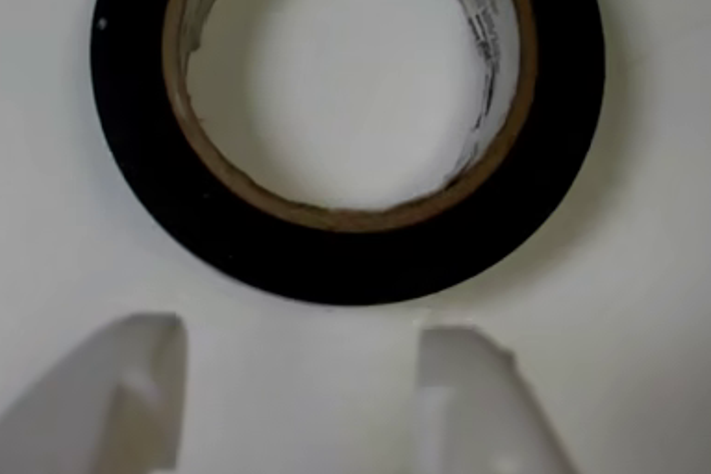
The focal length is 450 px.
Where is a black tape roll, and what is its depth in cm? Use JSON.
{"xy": [289, 249], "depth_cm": 17.0}
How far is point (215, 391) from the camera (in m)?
0.180
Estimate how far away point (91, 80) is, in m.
0.173
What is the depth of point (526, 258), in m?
0.188
